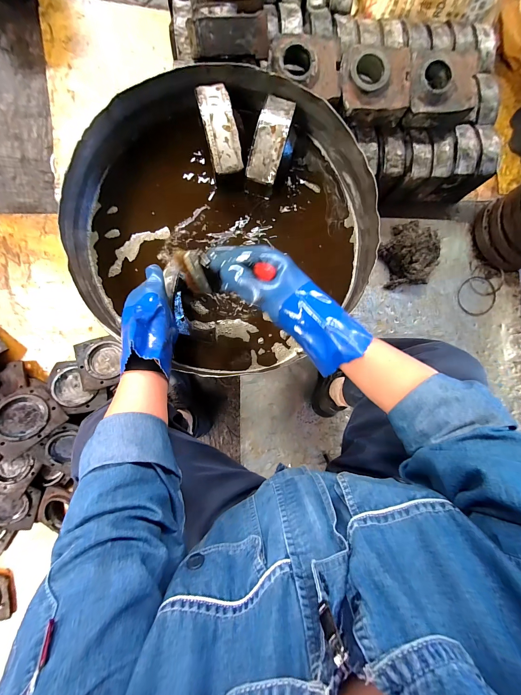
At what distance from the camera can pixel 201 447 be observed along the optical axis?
433mm

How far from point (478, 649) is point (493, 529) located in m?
0.083

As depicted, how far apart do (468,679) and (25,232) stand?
3.744ft

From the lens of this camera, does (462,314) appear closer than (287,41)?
No

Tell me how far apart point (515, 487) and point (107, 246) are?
0.662 m

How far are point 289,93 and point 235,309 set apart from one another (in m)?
0.418

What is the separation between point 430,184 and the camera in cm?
76.7

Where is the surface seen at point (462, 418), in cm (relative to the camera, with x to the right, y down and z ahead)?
(21.0, 7.4, 27.4)

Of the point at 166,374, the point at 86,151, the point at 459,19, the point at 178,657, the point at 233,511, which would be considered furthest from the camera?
the point at 459,19

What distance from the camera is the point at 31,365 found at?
0.776 meters

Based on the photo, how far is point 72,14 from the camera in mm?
810

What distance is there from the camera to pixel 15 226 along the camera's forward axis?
78.3 centimetres

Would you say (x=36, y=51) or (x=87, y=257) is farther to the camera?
(x=36, y=51)

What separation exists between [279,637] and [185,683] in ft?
0.205

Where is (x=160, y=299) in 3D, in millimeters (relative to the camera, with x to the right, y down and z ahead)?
(-152, -73, 405)

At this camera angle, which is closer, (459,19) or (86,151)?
(86,151)

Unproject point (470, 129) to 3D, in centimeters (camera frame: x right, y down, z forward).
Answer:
(57.6, -59.9, 72.6)

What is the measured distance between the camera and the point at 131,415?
1.066 ft

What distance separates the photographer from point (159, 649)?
178 millimetres

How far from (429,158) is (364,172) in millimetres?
385

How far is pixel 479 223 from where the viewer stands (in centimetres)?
80.3

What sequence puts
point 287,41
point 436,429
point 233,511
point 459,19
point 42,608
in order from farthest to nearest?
point 459,19
point 287,41
point 233,511
point 436,429
point 42,608

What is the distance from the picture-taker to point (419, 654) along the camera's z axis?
12.3 centimetres
